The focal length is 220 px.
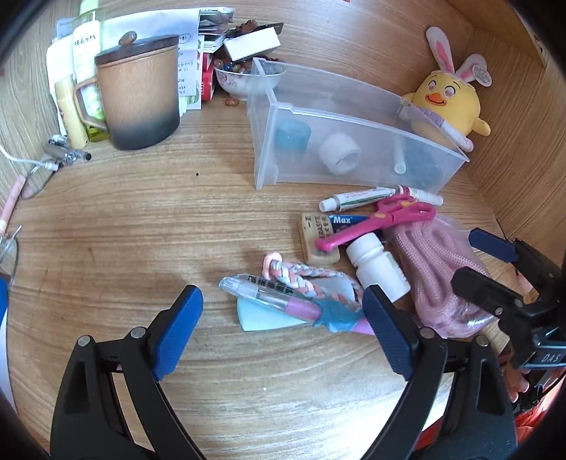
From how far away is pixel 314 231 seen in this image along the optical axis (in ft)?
0.503

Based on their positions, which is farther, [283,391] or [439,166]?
[439,166]

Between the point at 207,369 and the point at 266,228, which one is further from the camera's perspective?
the point at 266,228

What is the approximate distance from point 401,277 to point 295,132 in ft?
0.394

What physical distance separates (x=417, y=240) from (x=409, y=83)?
425mm

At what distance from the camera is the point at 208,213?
6.19 inches

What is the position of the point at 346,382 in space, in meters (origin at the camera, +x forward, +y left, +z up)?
(0.105, -0.038, -0.094)

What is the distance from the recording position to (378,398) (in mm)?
98

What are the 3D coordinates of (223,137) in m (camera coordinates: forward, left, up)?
(0.217, 0.066, 0.100)

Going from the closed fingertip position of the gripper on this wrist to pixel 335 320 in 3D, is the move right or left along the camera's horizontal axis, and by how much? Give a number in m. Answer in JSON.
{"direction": "right", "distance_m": 0.027}

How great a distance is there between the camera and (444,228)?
155 millimetres

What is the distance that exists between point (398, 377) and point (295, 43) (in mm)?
451

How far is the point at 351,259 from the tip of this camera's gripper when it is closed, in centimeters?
5.0

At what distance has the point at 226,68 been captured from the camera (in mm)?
226

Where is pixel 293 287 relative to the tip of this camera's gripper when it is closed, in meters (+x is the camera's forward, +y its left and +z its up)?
(-0.015, -0.006, 0.003)

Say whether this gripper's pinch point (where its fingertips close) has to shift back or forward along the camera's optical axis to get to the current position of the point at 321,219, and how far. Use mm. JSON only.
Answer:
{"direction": "forward", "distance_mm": 30}

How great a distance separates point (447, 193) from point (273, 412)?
13.78 inches

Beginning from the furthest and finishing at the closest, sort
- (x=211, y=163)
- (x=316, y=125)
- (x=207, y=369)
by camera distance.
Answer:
(x=211, y=163)
(x=316, y=125)
(x=207, y=369)

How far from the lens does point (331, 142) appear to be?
0.155 m

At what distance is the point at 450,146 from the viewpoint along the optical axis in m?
0.213

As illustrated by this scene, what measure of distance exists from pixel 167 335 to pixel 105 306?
0.076m

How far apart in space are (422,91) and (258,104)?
37.4 centimetres

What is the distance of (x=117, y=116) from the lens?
141 millimetres

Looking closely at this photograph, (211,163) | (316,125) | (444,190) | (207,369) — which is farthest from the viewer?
(444,190)

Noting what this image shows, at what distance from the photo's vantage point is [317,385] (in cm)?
10.2

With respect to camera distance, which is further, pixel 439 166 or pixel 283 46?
pixel 283 46

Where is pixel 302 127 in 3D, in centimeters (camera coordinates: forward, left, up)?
(13.8, -1.4, 7.0)
